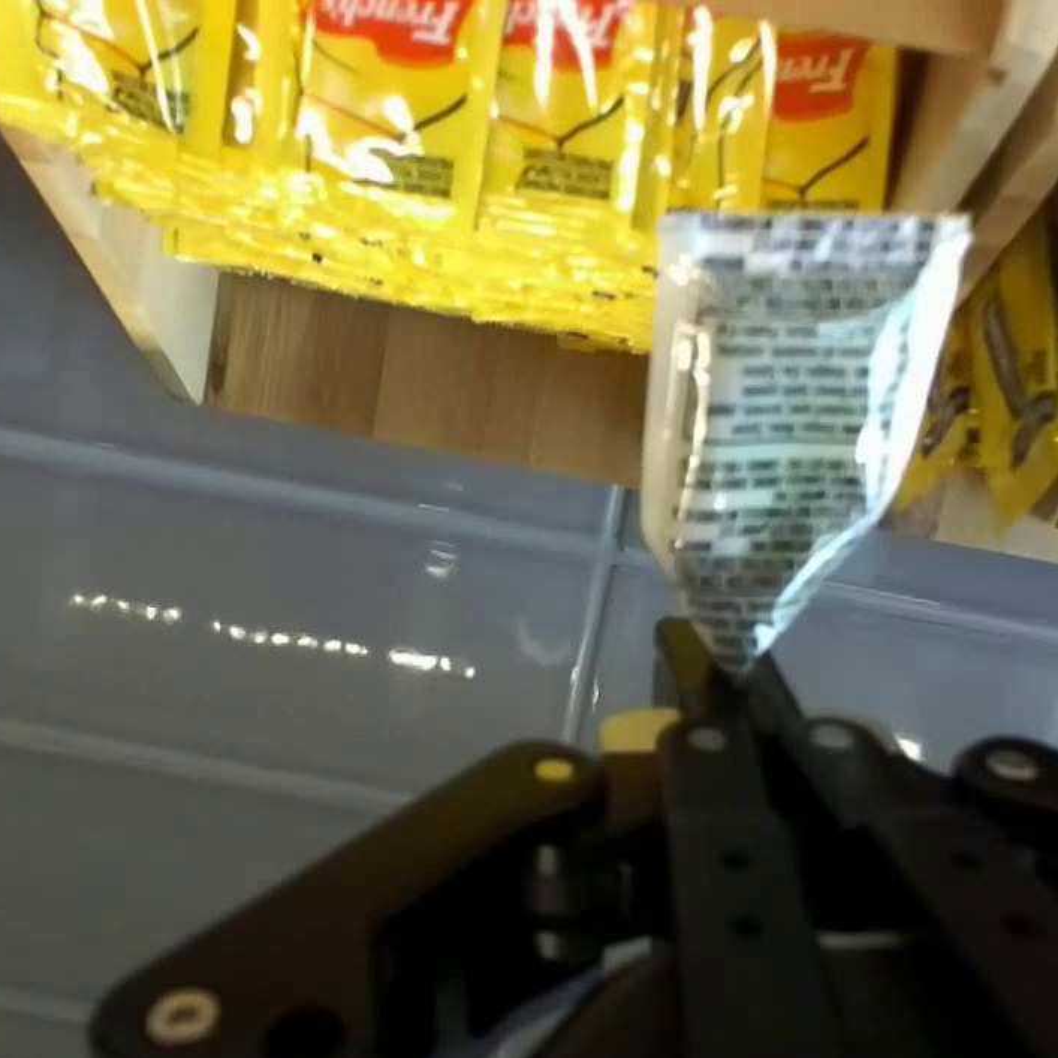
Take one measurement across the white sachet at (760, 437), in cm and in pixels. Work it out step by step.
True size ≈ 3.2 cm
Edge pixels: (643, 430), (914, 448)
Apparent size = √((914 − 643)² + (448 − 430)²) = 272 px
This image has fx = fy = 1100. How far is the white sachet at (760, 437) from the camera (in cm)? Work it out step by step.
Depth = focal length × true size ÷ apparent size = 1100 × 3.2 ÷ 272 = 12.9 cm
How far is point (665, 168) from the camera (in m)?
0.18
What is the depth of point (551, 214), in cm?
18.5
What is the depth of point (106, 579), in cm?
38.5
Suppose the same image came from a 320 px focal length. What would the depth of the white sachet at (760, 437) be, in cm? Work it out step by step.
Depth = focal length × true size ÷ apparent size = 320 × 3.2 ÷ 272 = 3.8 cm
